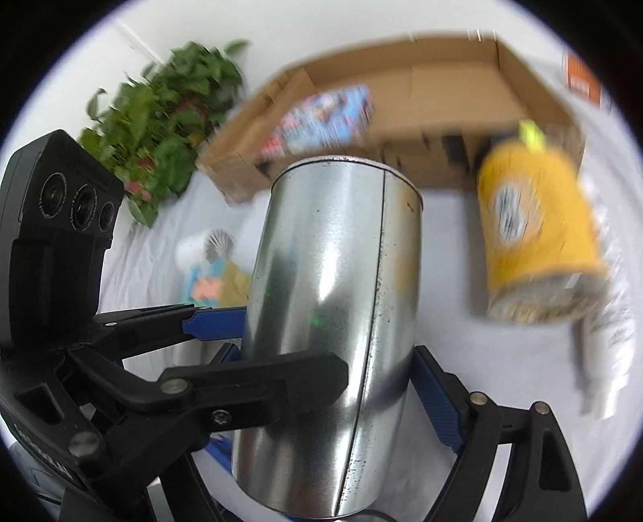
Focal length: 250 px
### Estimate how far from the lens the shiny metal cup at [334, 329] is.
1. 0.082 m 2. 0.016 m 3. 0.048 m 4. 0.028 m
1. 0.082 m

### Between the shiny metal cup at [334, 329] and point [426, 342], how far is it?
1. 0.167 m 2. 0.088 m 3. 0.046 m
2. 0.088 m

### dist point [112, 264] to point [333, 68]?
1. 0.771 m 2. 0.371 m
1. 0.771 m

### Now find how far point [358, 205] is from point [248, 81].
1. 3.300 m 2. 6.900 m 3. 0.755 m 4. 1.578 m
3. 0.755 m

### What is the direct line distance between point [483, 233] and point [463, 435]?
1. 0.592 m 2. 0.141 m 3. 0.289 m
2. 0.141 m

